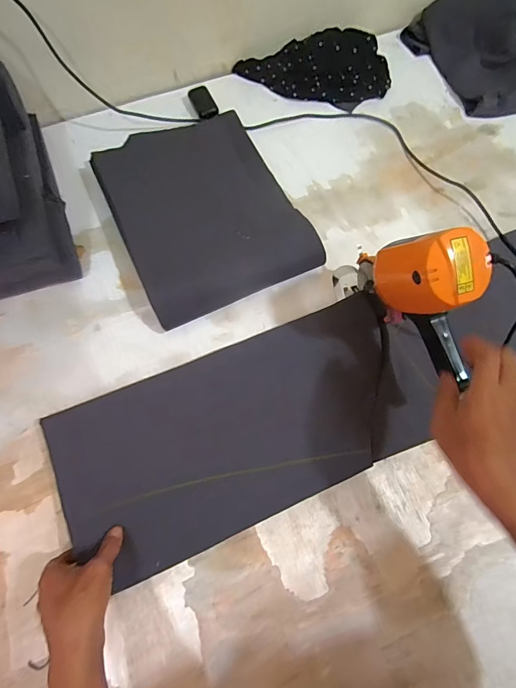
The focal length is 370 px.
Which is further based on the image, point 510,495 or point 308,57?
point 308,57

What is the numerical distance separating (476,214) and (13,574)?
0.949 meters

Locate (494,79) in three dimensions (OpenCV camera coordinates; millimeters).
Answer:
(517, -576, 819)

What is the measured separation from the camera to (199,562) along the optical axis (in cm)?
51.4

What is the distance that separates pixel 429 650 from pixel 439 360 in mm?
372

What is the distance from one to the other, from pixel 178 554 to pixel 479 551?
419 millimetres

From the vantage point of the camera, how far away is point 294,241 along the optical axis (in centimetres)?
63.1

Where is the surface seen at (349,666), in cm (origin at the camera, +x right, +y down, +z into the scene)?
(11.6, 40.8, 47.5)

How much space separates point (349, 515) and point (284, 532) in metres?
0.096

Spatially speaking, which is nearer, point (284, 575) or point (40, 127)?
point (284, 575)

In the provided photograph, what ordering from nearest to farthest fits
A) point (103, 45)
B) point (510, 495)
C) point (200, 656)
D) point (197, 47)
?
point (510, 495) < point (200, 656) < point (103, 45) < point (197, 47)

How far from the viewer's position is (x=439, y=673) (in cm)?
47.4

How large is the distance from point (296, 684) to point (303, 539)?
0.527 feet

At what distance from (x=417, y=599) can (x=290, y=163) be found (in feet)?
2.506

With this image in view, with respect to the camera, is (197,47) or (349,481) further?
(197,47)

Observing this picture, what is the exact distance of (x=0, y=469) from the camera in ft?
1.793

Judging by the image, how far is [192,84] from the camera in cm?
81.6

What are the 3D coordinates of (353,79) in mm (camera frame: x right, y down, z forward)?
(207, -574, 814)

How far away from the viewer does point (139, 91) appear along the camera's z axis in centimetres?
77.6

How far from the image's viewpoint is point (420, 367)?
59.4cm

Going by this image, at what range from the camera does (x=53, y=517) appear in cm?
52.3

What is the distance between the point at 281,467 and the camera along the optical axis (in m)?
0.527

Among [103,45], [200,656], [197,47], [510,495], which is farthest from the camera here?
[197,47]
